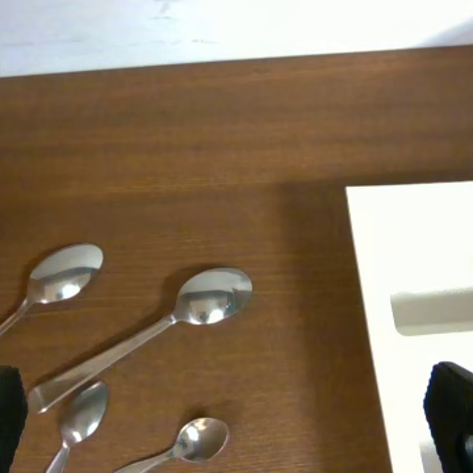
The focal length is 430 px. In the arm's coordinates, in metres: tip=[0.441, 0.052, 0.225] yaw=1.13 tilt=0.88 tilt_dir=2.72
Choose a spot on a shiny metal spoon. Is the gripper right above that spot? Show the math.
Shiny metal spoon: pixel (88, 406)
Going straight down, the gripper lands at: (234, 415)
Error right in the image: about -0.105 m
Error up in the image: about 0.006 m
Image right, in the arm's axes = (cos(yaw), sin(yaw)) = (cos(1.13), sin(1.13)) = (0.427, 0.904)
Image up, in the arm's axes = (-sin(yaw), cos(yaw)) = (-0.904, 0.427)
Move = error right * image right + error up * image up = -0.105 * (0.427, 0.904) + 0.006 * (-0.904, 0.427) = (-0.050, -0.092) m
New position = tip + move = (0.441, 0.052) + (-0.050, -0.092) = (0.391, -0.040) m
Length of the move = sqrt((-0.050)^2 + (-0.092)^2) = 0.105 m
Lined up (within 0.02 m)? 0.105 >= 0.02, so no
